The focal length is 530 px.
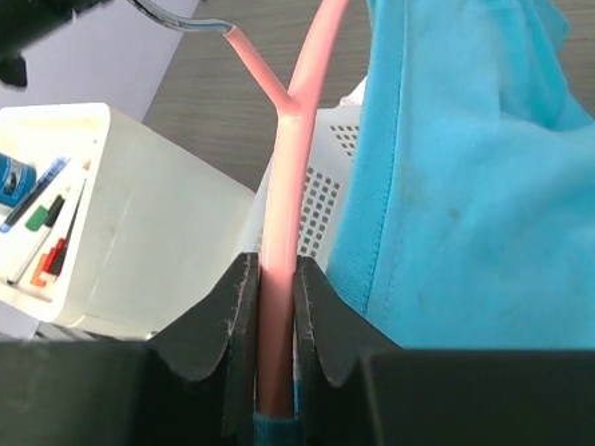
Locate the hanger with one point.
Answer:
(294,135)

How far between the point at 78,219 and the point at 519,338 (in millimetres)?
360

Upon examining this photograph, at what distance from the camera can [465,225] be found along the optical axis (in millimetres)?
197

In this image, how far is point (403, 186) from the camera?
0.182 meters

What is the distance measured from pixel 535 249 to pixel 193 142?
0.688 m

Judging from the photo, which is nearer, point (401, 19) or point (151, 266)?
point (401, 19)

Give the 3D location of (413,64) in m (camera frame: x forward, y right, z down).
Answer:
(0.205, 0.046, -0.063)

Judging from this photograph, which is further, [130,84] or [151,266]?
[130,84]

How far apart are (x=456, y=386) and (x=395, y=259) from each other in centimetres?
14.2

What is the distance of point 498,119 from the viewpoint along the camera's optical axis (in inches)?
8.69

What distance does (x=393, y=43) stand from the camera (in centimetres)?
20.1

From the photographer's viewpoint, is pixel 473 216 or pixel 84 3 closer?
pixel 473 216

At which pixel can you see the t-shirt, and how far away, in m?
[486,187], 0.207 m

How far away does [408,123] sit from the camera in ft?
0.635

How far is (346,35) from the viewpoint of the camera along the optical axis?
71.2 centimetres

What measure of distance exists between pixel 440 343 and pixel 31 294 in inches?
16.49

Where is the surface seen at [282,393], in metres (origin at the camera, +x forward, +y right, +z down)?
(0.109, -0.003, 0.035)

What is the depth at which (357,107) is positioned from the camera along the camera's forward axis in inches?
20.23

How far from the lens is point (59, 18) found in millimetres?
240
